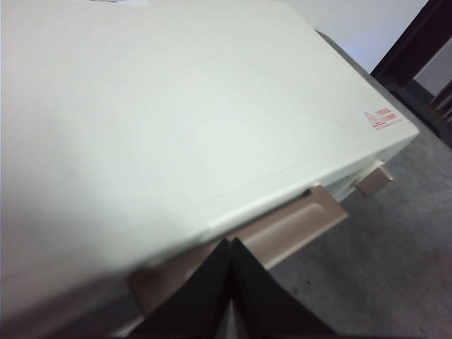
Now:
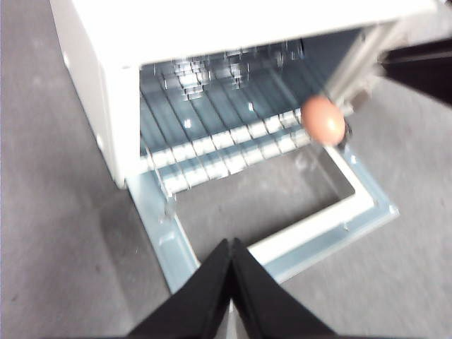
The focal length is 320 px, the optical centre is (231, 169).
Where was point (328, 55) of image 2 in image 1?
hidden
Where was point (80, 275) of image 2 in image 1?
out of view
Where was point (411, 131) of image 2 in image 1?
[374, 235]
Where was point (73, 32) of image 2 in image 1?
out of view
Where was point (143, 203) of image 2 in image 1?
out of view
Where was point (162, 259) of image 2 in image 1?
out of view
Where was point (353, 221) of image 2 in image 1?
out of view
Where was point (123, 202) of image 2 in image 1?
out of view
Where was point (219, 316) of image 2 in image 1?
on the gripper
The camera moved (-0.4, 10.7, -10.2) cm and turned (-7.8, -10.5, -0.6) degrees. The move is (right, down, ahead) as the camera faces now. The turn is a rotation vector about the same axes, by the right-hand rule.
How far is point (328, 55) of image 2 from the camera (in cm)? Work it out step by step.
In image 1: hidden, so can't triangulate
Depth by eye ≈ 41.3 cm
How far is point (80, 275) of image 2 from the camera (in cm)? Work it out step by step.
In image 1: out of view, so can't triangulate
Depth by eye ≈ 32.1 cm
